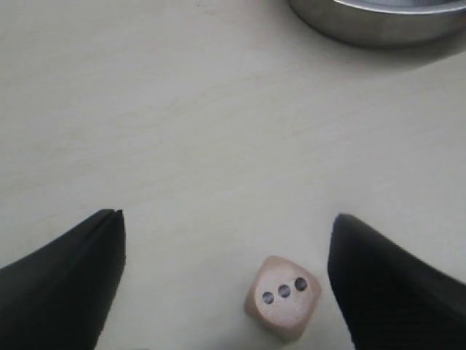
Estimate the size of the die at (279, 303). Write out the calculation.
Physical span ≈ 3.1 cm
Opposite edges: (268, 328), (297, 266)
Span in the image = √((297 − 268)² + (328 − 266)²) = 68 px
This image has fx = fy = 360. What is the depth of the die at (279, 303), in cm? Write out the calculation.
Distance from the camera = focal length × physical span / span in the image = 360 × 3.1 / 68 = 16.4 cm
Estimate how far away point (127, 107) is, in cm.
25.9
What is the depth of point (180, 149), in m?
0.238
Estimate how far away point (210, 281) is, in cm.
19.7
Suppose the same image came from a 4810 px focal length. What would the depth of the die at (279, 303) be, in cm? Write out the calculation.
Distance from the camera = focal length × physical span / span in the image = 4810 × 3.1 / 68 = 219.3 cm
